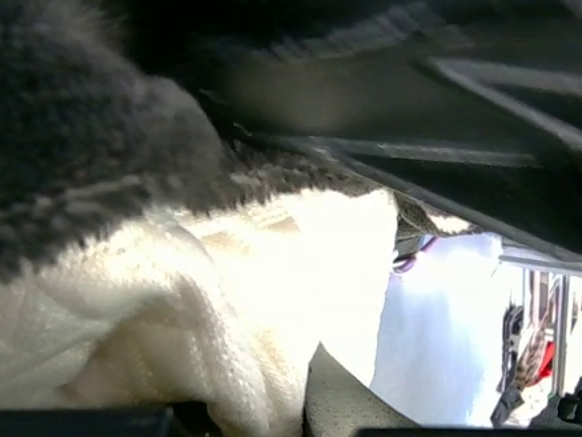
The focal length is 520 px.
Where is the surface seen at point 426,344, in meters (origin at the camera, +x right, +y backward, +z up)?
(0.161, -0.618, -0.150)

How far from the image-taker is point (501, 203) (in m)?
0.083

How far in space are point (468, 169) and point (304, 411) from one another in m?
0.045

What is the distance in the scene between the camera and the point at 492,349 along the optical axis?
85.2cm

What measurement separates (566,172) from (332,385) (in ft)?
0.168

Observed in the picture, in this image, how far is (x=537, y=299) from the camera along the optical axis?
3.419ft

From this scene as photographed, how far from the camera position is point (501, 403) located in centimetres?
95.4

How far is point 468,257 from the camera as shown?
69.4 centimetres

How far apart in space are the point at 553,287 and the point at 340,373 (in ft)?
3.985

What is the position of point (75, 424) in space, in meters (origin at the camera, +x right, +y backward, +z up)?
(-0.014, -0.033, -0.014)

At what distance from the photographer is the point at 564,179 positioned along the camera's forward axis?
85mm

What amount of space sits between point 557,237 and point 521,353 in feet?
3.454

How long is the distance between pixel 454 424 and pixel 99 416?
2.4cm

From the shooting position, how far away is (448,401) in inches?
27.85

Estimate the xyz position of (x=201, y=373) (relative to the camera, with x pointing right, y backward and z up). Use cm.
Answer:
(-1.4, -8.2, -2.5)

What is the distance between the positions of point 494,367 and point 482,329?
128 mm

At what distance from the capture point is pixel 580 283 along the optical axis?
1249 mm

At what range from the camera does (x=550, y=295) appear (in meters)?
1.161
